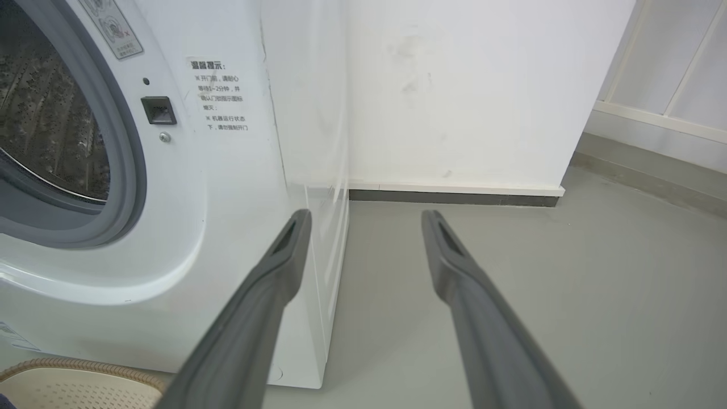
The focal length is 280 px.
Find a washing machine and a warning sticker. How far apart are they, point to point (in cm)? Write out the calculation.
Washing machine: pixel (175, 137), depth ~ 23.3 cm
Warning sticker: pixel (220, 98), depth ~ 19.3 cm
Gap across the image ~ 6.2 cm
Depth gap = 23.3 - 19.3 = 4.0 cm
Straight-line distance = sqrt(gap across the image**2 + depth gap**2) = sqrt(6.2**2 + 4.0**2) = 7.4 cm
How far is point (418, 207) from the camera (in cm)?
93.4
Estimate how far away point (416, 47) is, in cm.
70.6
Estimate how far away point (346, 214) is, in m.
0.800
